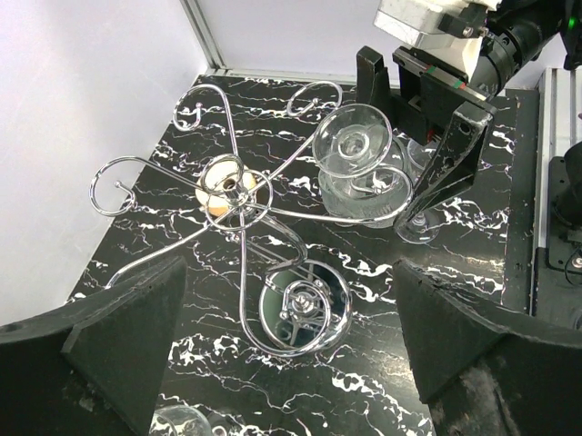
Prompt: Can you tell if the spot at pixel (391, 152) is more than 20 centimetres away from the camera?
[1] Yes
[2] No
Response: [1]

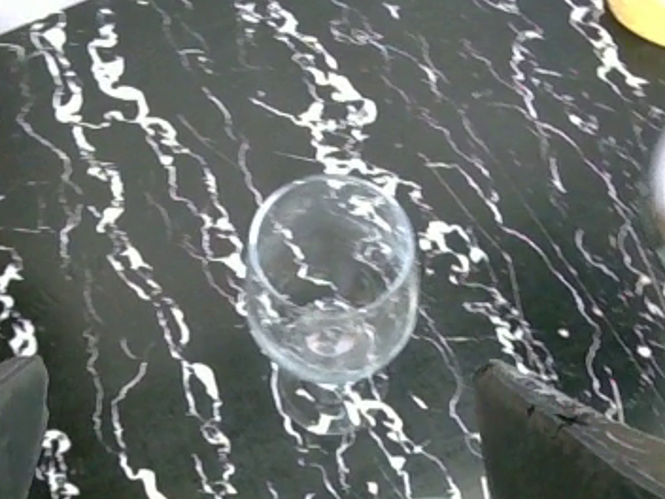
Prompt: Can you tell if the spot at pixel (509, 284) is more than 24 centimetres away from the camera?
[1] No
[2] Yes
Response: [2]

